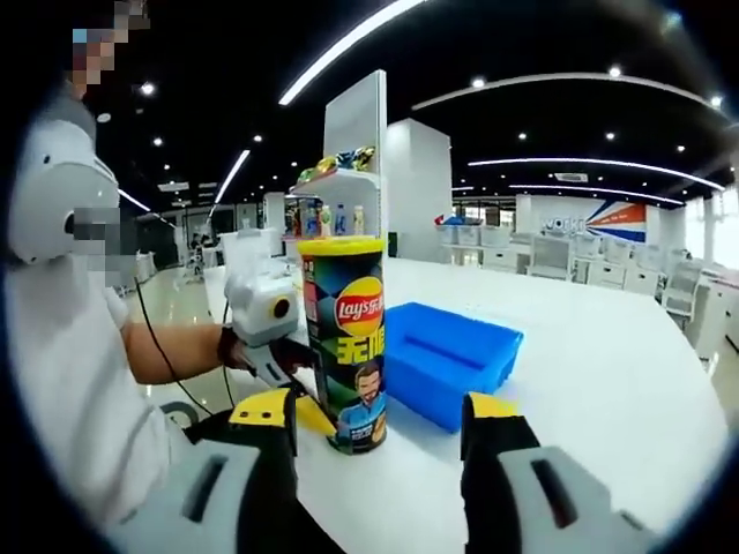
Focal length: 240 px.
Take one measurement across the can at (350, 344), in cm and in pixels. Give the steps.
Actual size ~ 5.8 cm
Edges: (310, 347), (383, 343)
Apparent size = sqrt((383 - 310)**2 + (347 - 343)**2) = 73 px
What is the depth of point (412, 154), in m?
2.916
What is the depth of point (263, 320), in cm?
22.8
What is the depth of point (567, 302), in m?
0.610
